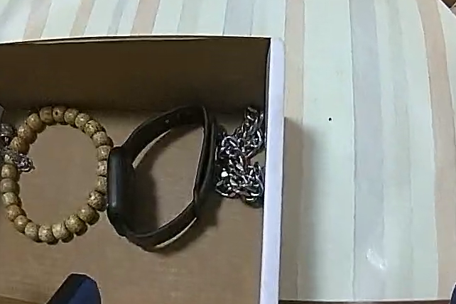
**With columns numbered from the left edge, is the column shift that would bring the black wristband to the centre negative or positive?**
positive

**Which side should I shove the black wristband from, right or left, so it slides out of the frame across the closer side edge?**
right

